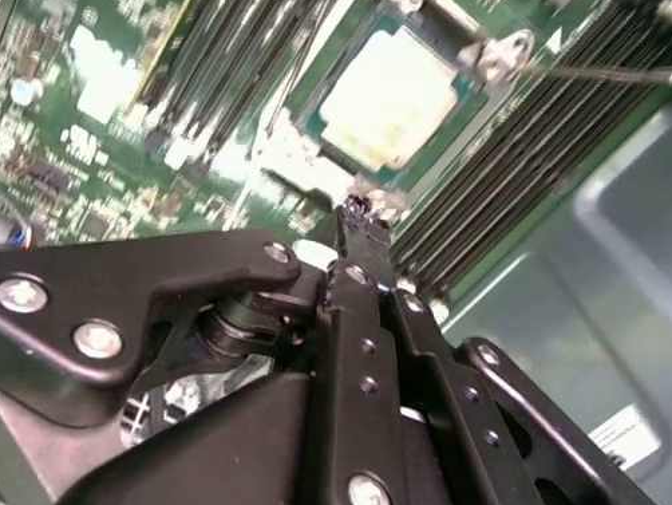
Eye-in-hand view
Question: Of the surface at (513, 31) and the surface at (93, 308), which is a longer way from the camera?
Answer: The surface at (513, 31)

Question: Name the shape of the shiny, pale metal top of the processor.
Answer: Roughly square

Question: Need depth of the surface at (656, 77) from the camera. I need it in centimetres.
Answer: 21.1 centimetres

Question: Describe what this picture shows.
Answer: A black robotic gripper reaches over a green motherboard with a shiny processor and rows of dark memory slots, beside a grey metal surface.

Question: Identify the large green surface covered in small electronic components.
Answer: It is a circuit board, likely a computer motherboard.

Question: Check: the cpu at (391, 95) nearer than 10 centimetres to camera?
Answer: No

Question: Is the motherboard at (87, 74) or is the surface at (198, 465) the farther one from the camera?
Answer: The motherboard at (87, 74)

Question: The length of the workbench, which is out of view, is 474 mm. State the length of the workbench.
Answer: 474 mm

